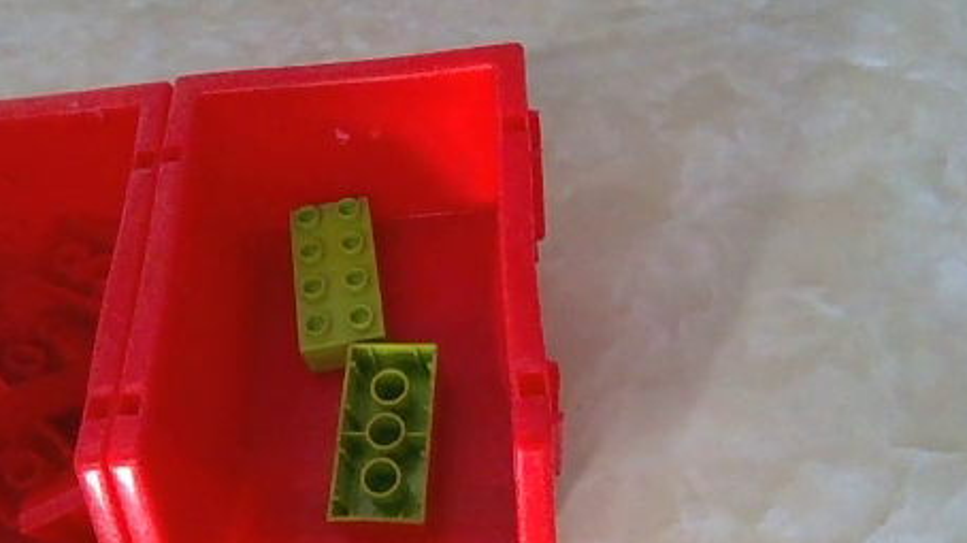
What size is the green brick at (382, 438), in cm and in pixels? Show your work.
Real size ≈ 6.1 cm
Opposite edges: (376, 520), (391, 344)
Size in pixels = √((391 - 376)² + (520 - 344)²) = 177 px
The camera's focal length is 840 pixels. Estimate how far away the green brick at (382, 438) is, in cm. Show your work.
Distance = focal length · real size / size in pixels = 840 · 6.1 / 177 = 28.9 cm
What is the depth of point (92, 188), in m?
0.320
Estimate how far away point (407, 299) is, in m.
0.325
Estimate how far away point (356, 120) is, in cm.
28.9
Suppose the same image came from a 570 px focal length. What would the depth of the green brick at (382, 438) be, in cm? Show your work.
Distance = focal length · real size / size in pixels = 570 · 6.1 / 177 = 19.6 cm
